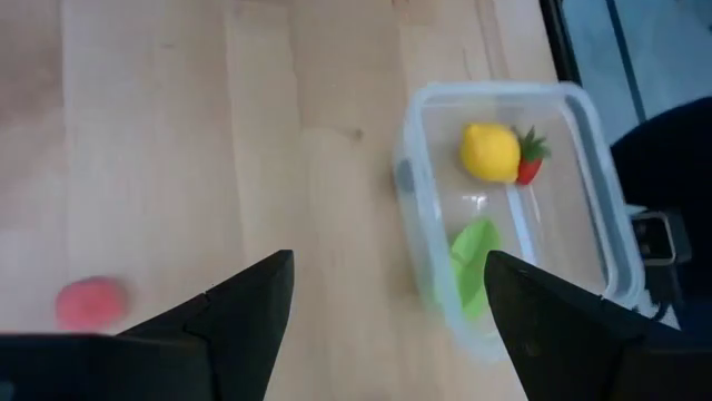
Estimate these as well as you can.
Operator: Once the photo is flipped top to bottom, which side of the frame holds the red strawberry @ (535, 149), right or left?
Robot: right
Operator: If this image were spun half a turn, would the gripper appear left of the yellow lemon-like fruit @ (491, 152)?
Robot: no
